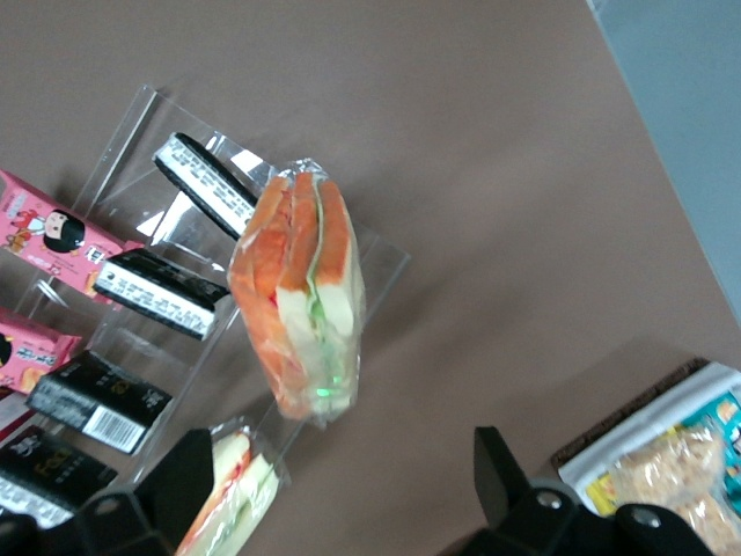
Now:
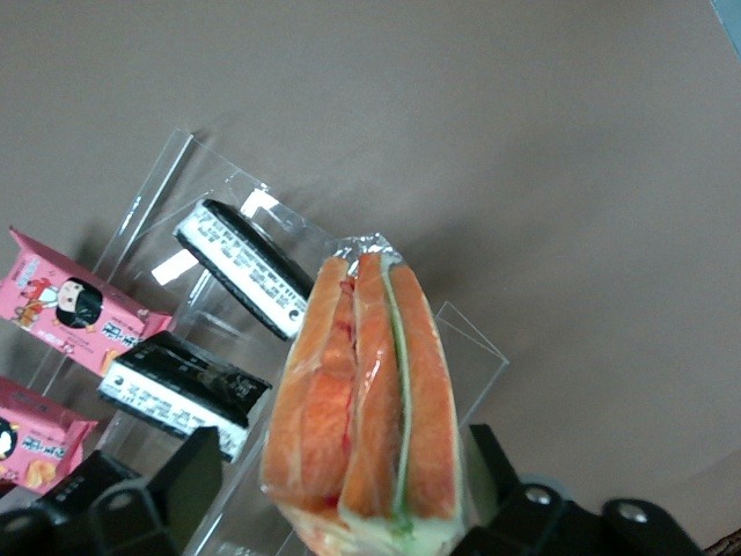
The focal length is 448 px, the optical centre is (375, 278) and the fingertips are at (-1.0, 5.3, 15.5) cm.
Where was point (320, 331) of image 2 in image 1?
[266, 215]
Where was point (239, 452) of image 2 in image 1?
[208, 331]
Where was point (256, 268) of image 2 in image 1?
[218, 186]
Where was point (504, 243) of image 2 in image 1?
[423, 185]
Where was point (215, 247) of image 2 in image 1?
[186, 169]
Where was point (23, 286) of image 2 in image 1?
[13, 217]
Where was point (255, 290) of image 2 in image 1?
[217, 203]
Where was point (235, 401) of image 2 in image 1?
[204, 294]
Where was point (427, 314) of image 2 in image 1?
[341, 203]
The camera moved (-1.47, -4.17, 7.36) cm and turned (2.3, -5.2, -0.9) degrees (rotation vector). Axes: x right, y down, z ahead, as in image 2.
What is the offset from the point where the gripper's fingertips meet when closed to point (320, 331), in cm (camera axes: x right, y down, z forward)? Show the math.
Match in image 1: (266, 215)
Lens distortion: small
Corrected for the turn = (266, 215) rotated by (-2.3, 5.2, 0.9) degrees = (310, 233)
Disparity in y = 233 − 331 = -98 px
Pixels from centre = 233 − 278 = -45 px
Depth = (focal length × move down − pixels from centre × move ahead) ÷ disparity = (448 × (-4.17) − (-45) × 7.36) ÷ (-98) = (-1868.16 − (-331.2)) ÷ (-98) = -1536.96 ÷ (-98) = 15.7 cm
Right of the camera = (x − centre x) × depth ÷ focal length = (320 − 375) × 15.7 ÷ 448 = -1.9 cm
Down from the camera = (y − centre y) × depth ÷ focal length = (331 − 278) × 15.7 ÷ 448 = 1.9 cm
Offset = (right, down, depth) − fingertips = (-1.9, 1.9, 15.7) − (-1.0, 5.3, 15.5) = (-0.9, -3.4, 0.2) cm
Would closing now pinch that exact spot? no
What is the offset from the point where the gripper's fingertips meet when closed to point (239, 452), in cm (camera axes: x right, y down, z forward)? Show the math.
Match in image 1: (208, 331)
Lens distortion: small
Corrected for the turn = (208, 331) rotated by (-2.3, 5.2, 0.9) degrees = (251, 345)
Disparity in y = 345 − 452 = -107 px
Pixels from centre = 345 − 278 = 67 px
Depth = (focal length × move down − pixels from centre × move ahead) ÷ disparity = (448 × (-4.17) − 67 × 7.36) ÷ (-107) = (-1868.16 − 493.12) ÷ (-107) = -2361.28 ÷ (-107) = 22.1 cm
Right of the camera = (x − centre x) × depth ÷ focal length = (239 − 375) × 22.1 ÷ 448 = -6.7 cm
Down from the camera = (y − centre y) × depth ÷ focal length = (452 − 278) × 22.1 ÷ 448 = 8.6 cm
Offset = (right, down, depth) − fingertips = (-6.7, 8.6, 22.1) − (-1.0, 5.3, 15.5) = (-5.7, 3.3, 6.6) cm
Would closing now pinch that exact spot? no
